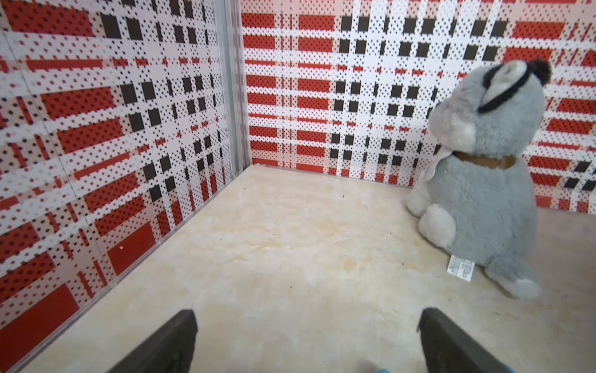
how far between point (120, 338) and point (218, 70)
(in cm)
44.1 centimetres
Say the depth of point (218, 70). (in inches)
19.2 inches
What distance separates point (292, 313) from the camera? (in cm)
24.2 centimetres
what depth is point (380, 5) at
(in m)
0.407 metres
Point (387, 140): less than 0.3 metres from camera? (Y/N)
N
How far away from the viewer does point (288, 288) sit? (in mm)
268 millimetres
